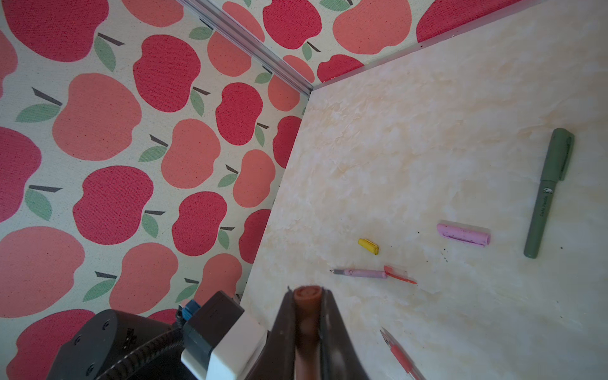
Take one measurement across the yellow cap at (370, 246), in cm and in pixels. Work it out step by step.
Physical size ≈ 3.8 cm
Endpoints: (359, 239), (378, 251)
Apparent size = sqrt((378 - 359)^2 + (251 - 239)^2) = 22 px
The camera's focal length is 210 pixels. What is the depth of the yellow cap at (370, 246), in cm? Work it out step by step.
Depth = focal length * physical size / apparent size = 210 * 3.8 / 22 = 36.3 cm
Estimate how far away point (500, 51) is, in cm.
31.7
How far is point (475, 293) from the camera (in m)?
0.26
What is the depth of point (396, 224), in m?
0.36
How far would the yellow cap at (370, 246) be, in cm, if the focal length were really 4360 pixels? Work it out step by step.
Depth = focal length * physical size / apparent size = 4360 * 3.8 / 22 = 753.1 cm
